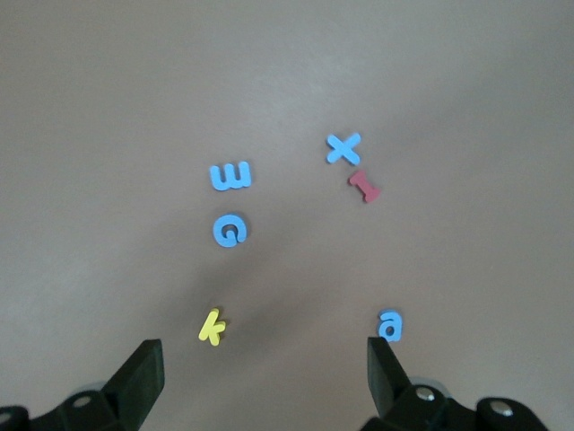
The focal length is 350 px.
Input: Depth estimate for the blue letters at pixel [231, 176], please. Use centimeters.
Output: It's about 32.8 cm away.
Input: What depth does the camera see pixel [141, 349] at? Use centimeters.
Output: Depth: 13.6 cm.
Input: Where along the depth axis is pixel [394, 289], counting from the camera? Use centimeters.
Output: I'd estimate 36.4 cm.
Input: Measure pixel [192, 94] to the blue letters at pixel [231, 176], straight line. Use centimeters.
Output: Straight line: 8.3 cm.
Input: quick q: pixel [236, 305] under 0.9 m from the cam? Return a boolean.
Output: True
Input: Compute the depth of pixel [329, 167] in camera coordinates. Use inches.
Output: The camera is 13.4 in from pixel [329, 167].
